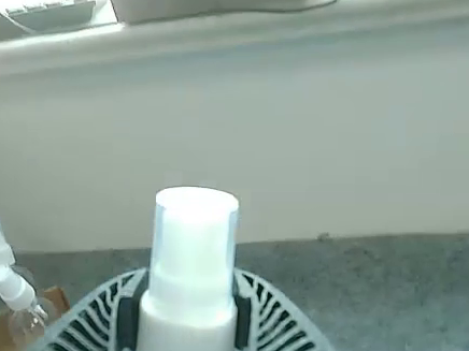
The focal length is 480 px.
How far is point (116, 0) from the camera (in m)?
0.432
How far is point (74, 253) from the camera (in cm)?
62.7
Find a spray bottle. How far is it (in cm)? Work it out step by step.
Pixel: (188, 311)
Opposite edges: (140, 312), (236, 321)
Apparent size = sqrt((236 - 140)^2 + (321 - 312)^2) = 96 px
Physical size: about 2.3 cm
Depth = focal length * physical size / apparent size = 480 * 2.3 / 96 = 11.5 cm
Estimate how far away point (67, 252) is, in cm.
63.0
